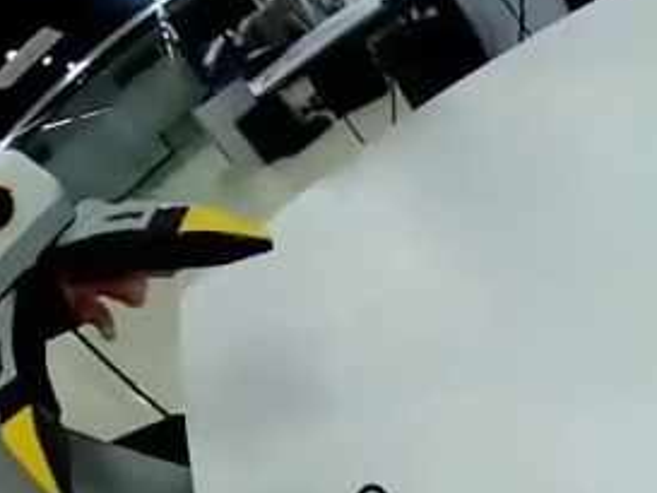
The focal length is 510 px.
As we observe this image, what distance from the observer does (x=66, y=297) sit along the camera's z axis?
0.279 m

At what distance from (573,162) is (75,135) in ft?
18.008

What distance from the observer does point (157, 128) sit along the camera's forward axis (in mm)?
4938

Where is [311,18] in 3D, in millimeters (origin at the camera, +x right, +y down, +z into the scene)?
(-176, -1898, 3935)

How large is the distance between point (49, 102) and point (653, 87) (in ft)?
18.360

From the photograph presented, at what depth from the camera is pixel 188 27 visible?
361.6 centimetres

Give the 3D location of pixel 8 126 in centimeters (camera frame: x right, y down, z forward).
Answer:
(-347.3, -141.6, 466.0)

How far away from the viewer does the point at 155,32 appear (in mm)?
4646

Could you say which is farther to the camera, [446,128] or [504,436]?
[446,128]

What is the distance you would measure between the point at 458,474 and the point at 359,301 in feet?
0.468

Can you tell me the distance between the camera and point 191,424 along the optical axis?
12.15 inches

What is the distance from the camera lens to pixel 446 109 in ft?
1.570

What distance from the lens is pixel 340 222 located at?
1.332 feet

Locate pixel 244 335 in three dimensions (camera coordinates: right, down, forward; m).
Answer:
(-0.060, 0.062, 0.356)

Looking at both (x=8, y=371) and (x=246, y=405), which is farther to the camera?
(x=246, y=405)

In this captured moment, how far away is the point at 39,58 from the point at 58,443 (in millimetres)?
5409

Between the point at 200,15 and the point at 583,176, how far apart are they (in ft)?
12.871

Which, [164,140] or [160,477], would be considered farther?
[164,140]

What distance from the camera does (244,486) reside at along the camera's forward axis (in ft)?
0.758

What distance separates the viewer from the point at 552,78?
399mm

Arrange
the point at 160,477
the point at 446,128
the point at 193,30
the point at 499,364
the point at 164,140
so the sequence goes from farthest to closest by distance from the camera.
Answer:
the point at 164,140 → the point at 193,30 → the point at 446,128 → the point at 160,477 → the point at 499,364

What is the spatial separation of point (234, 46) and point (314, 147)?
39.50 inches

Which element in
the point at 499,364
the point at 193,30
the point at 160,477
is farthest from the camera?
the point at 193,30
